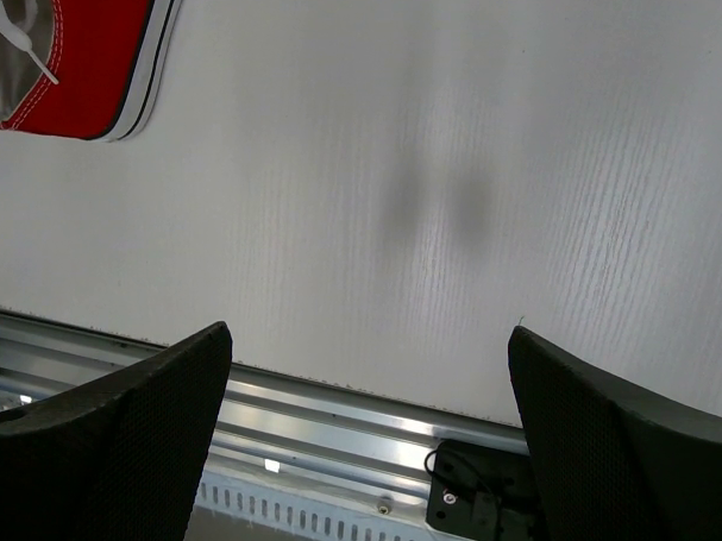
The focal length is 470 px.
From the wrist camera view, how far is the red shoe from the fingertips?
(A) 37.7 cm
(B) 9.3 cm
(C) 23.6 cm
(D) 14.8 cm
C
